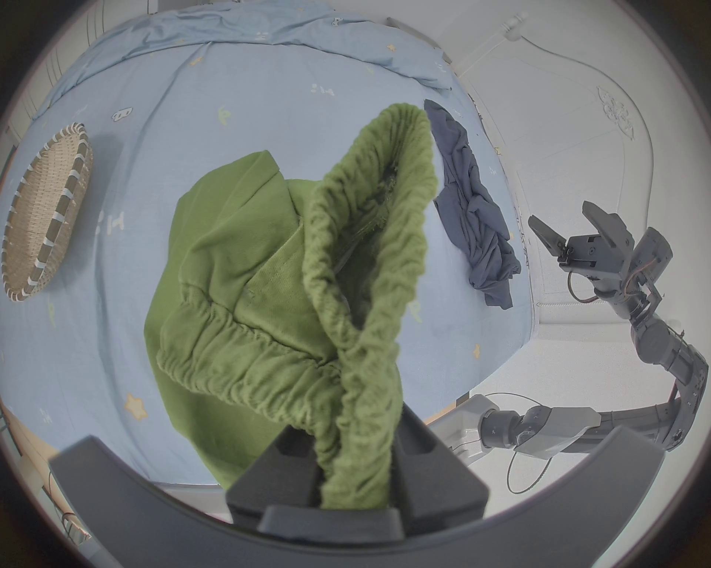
what depth is the spot at (313, 124) at
Reply in plain English.
Roughly 0.267 metres.

what depth is the spot at (504, 362) at
Reply in plain English.
Roughly 0.440 metres.

what depth is the spot at (473, 211) at
Reply in plain English.
Roughly 0.347 metres.

what depth is the spot at (437, 421) at
Reply in plain English.
Roughly 0.332 metres.

what depth is the spot at (265, 148) at
Reply in plain English.
Roughly 0.232 metres.

what depth is the spot at (472, 239) at
Reply in plain English.
Roughly 0.364 metres.

Camera-to-spot at (443, 254) range? Reply in plain English.
The depth is 0.355 metres.

